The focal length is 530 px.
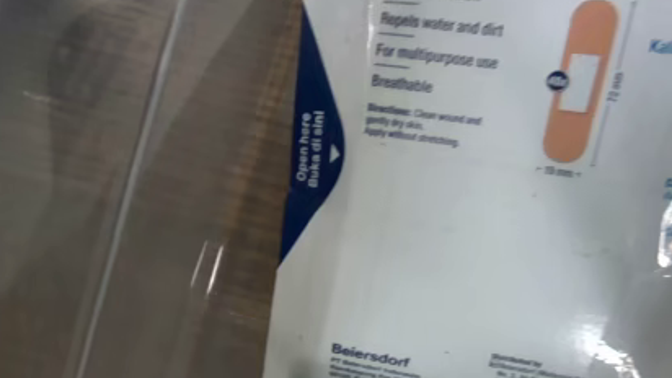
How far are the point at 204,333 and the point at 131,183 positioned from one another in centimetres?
4.6

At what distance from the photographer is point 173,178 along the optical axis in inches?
5.40

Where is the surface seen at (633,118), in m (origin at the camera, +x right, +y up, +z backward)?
(0.046, 0.011, -0.085)

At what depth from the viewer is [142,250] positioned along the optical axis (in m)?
0.142

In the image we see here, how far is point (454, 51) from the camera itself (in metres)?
0.086

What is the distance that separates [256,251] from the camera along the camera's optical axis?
14.0cm

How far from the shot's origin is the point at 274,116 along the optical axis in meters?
0.133

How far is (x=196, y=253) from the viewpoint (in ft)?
0.463

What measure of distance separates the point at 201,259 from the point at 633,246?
0.101 meters

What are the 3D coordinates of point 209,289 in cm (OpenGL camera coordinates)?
(-3.5, -2.8, -14.3)

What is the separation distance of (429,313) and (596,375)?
0.031 meters

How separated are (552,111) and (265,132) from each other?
0.231 ft

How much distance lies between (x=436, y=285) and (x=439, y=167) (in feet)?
0.071

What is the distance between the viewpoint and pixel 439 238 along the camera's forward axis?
0.308ft

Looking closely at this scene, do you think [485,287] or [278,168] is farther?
[278,168]

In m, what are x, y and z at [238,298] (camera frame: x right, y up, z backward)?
(-0.027, -0.030, -0.143)

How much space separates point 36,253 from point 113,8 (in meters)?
0.071

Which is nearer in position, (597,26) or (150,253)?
(597,26)

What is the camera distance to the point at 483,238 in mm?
93

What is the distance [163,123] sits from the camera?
0.135 meters
